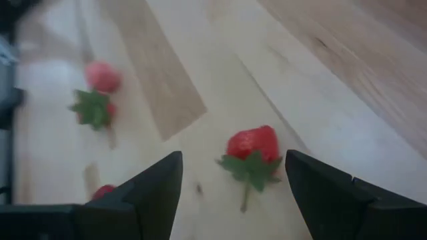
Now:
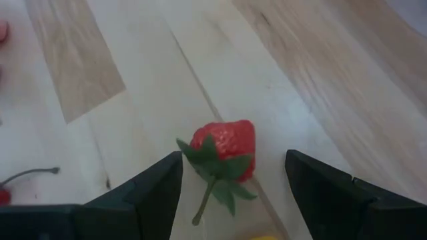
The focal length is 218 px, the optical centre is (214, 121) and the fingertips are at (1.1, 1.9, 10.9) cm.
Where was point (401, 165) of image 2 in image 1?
out of view
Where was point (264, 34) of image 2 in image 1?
[322, 54]
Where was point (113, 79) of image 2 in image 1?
[197, 105]
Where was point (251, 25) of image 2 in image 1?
[308, 48]
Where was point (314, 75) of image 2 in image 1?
[377, 83]
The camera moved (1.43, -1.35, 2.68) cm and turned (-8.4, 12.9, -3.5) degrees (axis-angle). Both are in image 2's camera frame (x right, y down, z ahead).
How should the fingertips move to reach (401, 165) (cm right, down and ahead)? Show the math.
Same point in image 1: out of view, so can't triangulate
Depth ≈ 10.4 cm
Right of the camera ≈ 9.1 cm
Down from the camera ≈ 2.1 cm
Offset = (right, down, depth) − fingertips = (9.1, 2.1, 10.4) − (1.1, 1.9, 10.9) = (8.0, 0.2, -0.5) cm
Is that point where the fingertips would close? no
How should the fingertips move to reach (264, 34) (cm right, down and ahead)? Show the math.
Same point in image 1: (322, 54)
Lens distortion: small
Without the rotation = (322, 54) rotated by (8.4, -12.9, 3.5) degrees = (275, 30)
Shift in x = 275 − 264 = 11 px
Pixels from centre = 275 − 214 = 61 px
Depth = (focal length × move right − pixels from centre × move ahead) / shift = (218 × 1.43 − 61 × 2.68) / 11 = (311.74 − 163.48) / 11 = 148.26 / 11 = 13.5 cm
Right of the camera = (x − centre x) × depth / focal length = (264 − 214) × 13.5 / 218 = 3.1 cm
Down from the camera = (y − centre y) × depth / focal length = (34 − 121) × 13.5 / 218 = -5.4 cm
Offset = (right, down, depth) − fingertips = (3.1, -5.4, 13.5) − (1.1, 1.9, 10.9) = (2.0, -7.3, 2.6) cm
Is that point where the fingertips would close? no
